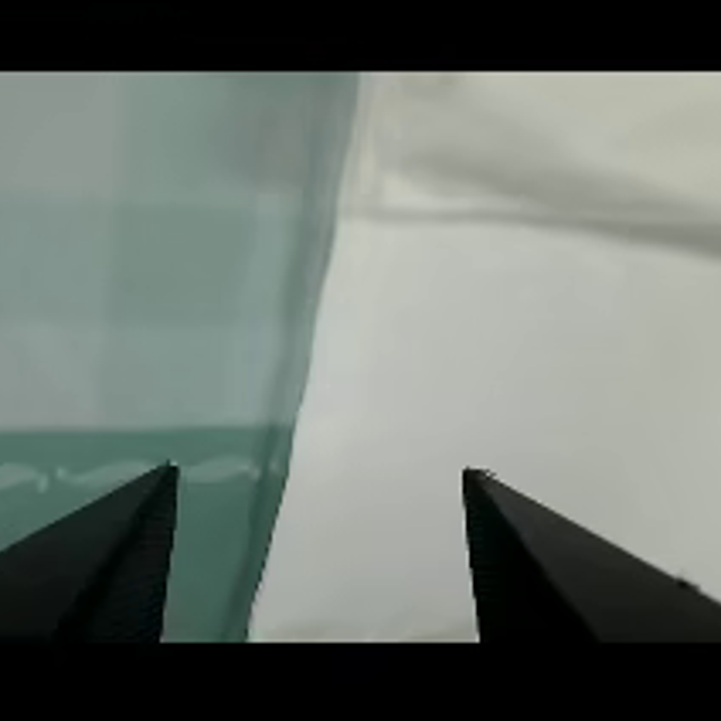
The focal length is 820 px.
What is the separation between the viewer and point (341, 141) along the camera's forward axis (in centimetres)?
24.4

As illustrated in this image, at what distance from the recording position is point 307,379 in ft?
0.922

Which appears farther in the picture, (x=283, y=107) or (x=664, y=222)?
(x=664, y=222)

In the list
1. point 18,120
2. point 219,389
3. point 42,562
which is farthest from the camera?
point 219,389

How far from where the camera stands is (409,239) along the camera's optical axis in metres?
0.269

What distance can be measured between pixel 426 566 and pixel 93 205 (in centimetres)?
21.0

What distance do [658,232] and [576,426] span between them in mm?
86

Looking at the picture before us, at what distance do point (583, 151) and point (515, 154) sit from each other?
1.05 inches

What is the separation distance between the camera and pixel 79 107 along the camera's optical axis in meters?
0.212

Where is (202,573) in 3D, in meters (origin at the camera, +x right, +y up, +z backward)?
(-0.060, -0.080, -0.306)

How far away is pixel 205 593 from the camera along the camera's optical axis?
311mm

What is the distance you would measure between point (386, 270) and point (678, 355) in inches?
5.86

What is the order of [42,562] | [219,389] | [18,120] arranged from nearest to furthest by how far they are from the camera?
[42,562]
[18,120]
[219,389]

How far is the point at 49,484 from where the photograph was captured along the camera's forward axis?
262 millimetres

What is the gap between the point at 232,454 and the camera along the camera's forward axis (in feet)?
0.933

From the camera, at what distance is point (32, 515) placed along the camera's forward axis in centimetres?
26.6

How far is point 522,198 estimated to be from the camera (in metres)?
0.279

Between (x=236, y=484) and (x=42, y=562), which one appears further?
(x=236, y=484)

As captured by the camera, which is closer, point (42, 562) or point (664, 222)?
point (42, 562)

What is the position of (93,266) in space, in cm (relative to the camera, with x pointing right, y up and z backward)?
(-7.7, 2.7, -23.3)

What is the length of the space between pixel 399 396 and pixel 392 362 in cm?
1.6

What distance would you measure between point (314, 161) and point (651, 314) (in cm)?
16.0

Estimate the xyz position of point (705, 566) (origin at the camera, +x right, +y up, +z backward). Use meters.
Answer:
(0.183, -0.109, -0.438)
